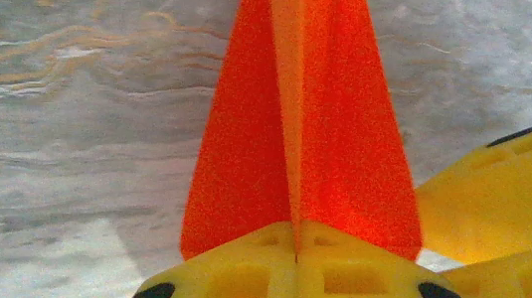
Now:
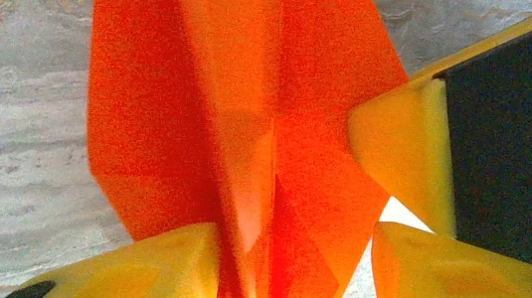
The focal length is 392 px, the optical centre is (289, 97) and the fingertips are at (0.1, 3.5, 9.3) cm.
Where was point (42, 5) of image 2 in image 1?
[94, 80]
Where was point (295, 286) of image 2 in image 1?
out of view
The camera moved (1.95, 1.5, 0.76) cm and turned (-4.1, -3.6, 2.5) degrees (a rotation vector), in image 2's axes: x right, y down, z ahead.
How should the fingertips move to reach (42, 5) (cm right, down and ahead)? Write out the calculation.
Same point in image 1: (94, 80)
Lens distortion: small
Corrected for the turn = (94, 80) rotated by (4.1, 3.6, -2.5) degrees = (122, 60)
Disparity in x = 122 - 42 = 80 px
Pixels from centre = 122 - 289 = -167 px
Depth = (focal length * move right - pixels from centre * move ahead) / disparity = (392 * 1.95 - (-167) * 0.76) / 80 = (764.4 - (-126.92)) / 80 = 891.32 / 80 = 11.1 cm
Right of the camera = (x - centre x) * depth / focal length = (42 - 289) * 11.1 / 392 = -7.0 cm
Down from the camera = (y - centre y) * depth / focal length = (5 - 97) * 11.1 / 392 = -2.6 cm
From the fingertips = (right, down, depth) - fingertips = (-7.0, -2.6, 11.1) - (0.1, 3.5, 9.3) = (-7.1, -6.1, 1.8) cm
Is that point where the fingertips would close? no
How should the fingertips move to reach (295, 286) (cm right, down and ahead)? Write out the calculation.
Same point in image 1: out of view, so can't triangulate
Estimated depth ≈ 12.2 cm
Right of the camera = (x - centre x) * depth / focal length = (295 - 289) * 12.2 / 392 = 0.2 cm
Down from the camera = (y - centre y) * depth / focal length = (286 - 97) * 12.2 / 392 = 5.9 cm
From the fingertips = (right, down, depth) - fingertips = (0.2, 5.9, 12.2) - (0.1, 3.5, 9.3) = (0.1, 2.4, 2.9) cm
Is that point where the fingertips would close? no
